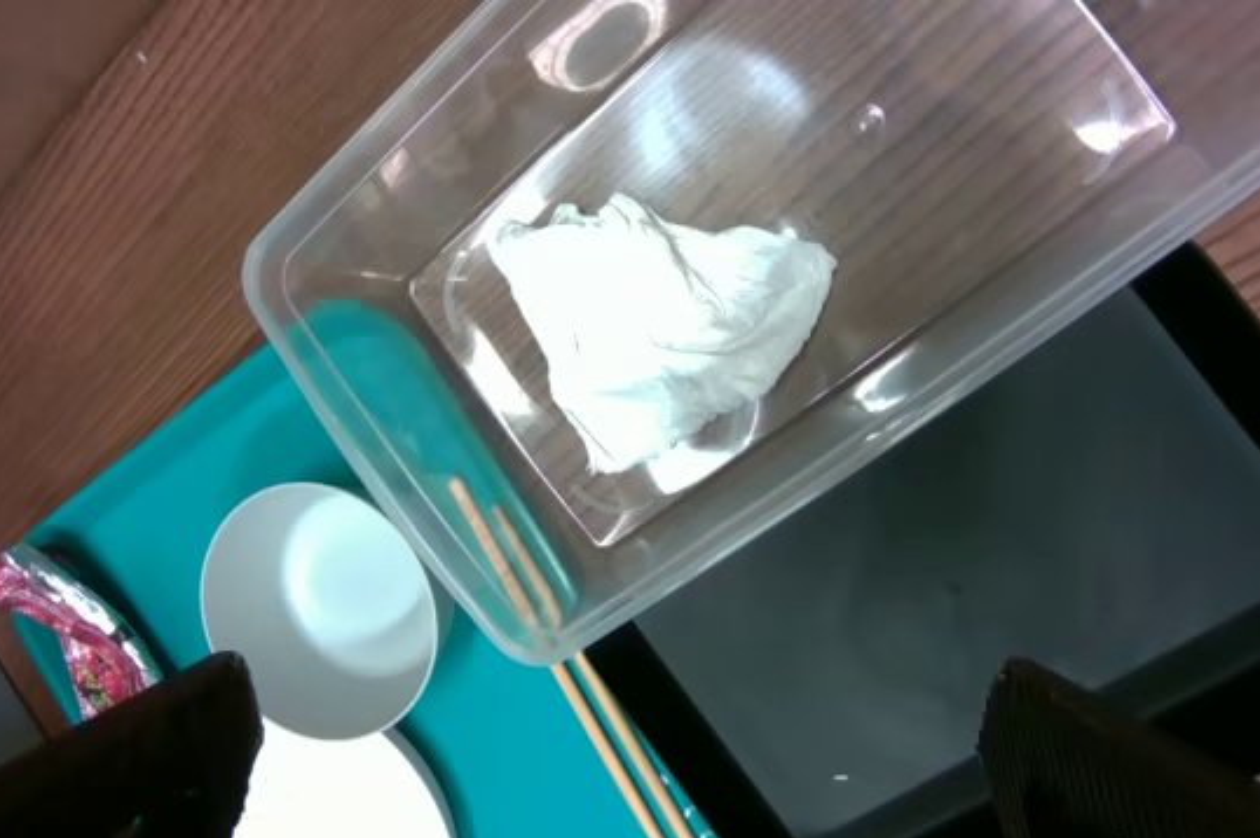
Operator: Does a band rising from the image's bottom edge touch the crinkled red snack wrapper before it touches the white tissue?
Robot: Yes.
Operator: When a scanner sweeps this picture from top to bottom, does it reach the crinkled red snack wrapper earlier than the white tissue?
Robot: No.
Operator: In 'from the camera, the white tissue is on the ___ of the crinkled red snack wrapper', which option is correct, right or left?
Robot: Right.
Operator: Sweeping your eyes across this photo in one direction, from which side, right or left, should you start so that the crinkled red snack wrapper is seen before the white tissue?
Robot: Left.
